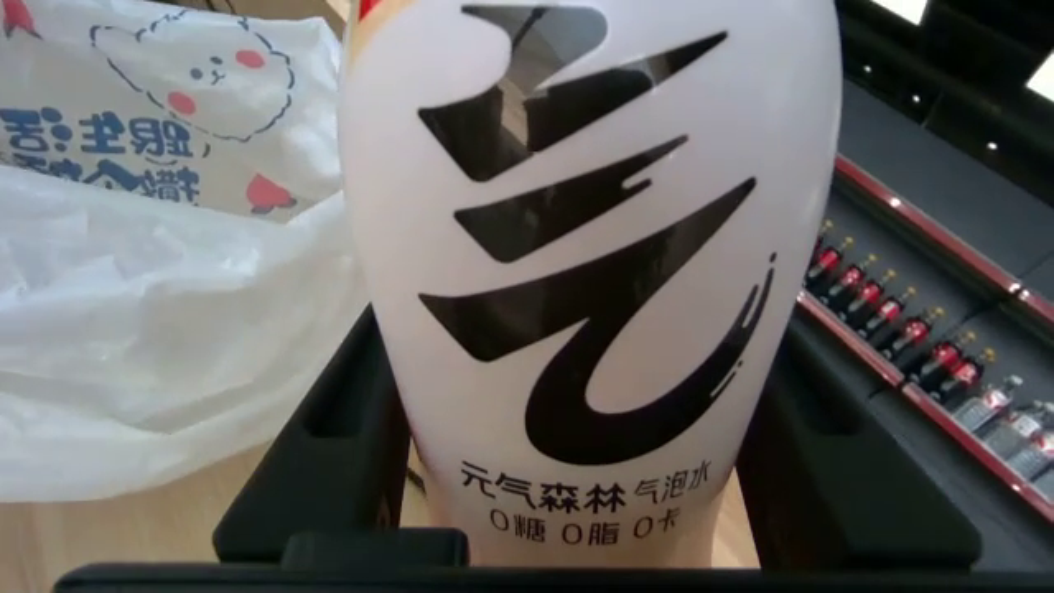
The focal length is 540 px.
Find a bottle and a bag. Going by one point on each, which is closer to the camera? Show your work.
Bottle: at (982, 406), depth ≈ 141.8 cm
Bag: at (181, 307), depth ≈ 14.9 cm
Depths: 14.9 < 141.8
Closer: bag
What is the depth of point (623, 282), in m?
0.06
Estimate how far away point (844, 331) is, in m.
1.57
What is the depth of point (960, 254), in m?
1.46
